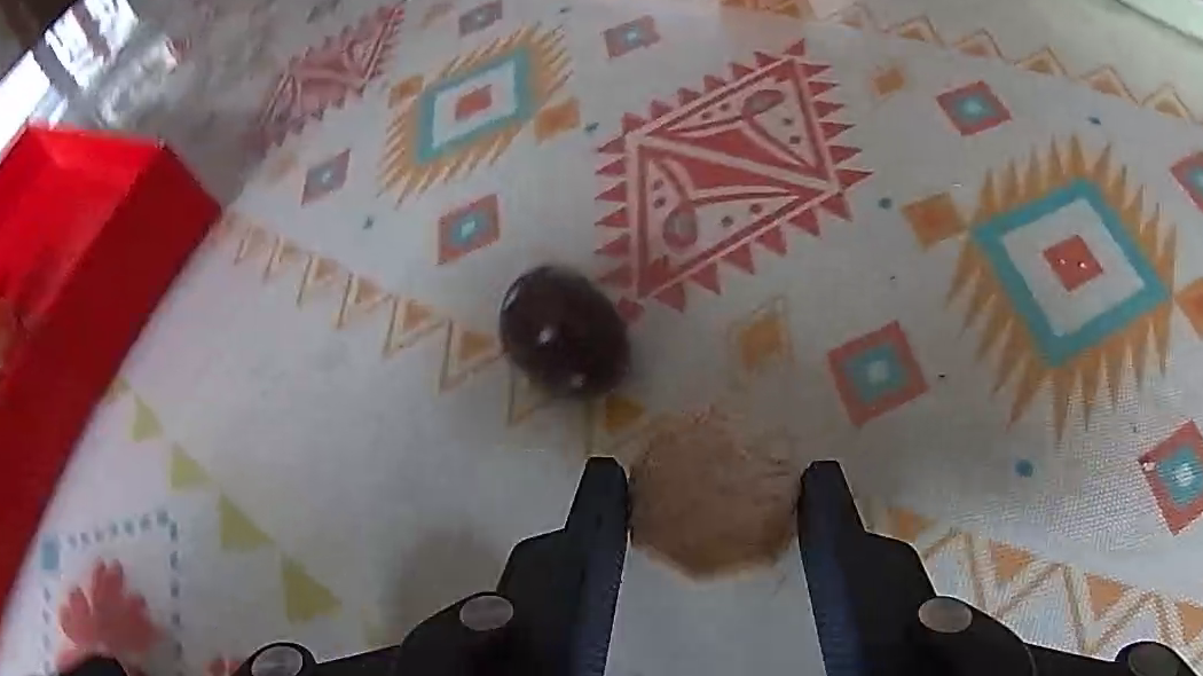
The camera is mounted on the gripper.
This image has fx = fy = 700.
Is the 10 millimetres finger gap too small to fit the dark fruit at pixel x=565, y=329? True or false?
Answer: True.
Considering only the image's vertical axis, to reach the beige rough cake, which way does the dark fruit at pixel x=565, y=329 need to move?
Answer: Down.
